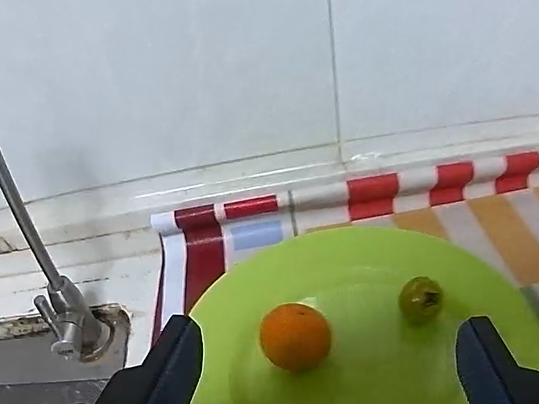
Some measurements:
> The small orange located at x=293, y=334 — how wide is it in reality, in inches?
Around 1.6 inches across.
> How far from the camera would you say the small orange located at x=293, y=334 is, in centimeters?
Somewhere near 25.5 centimeters.
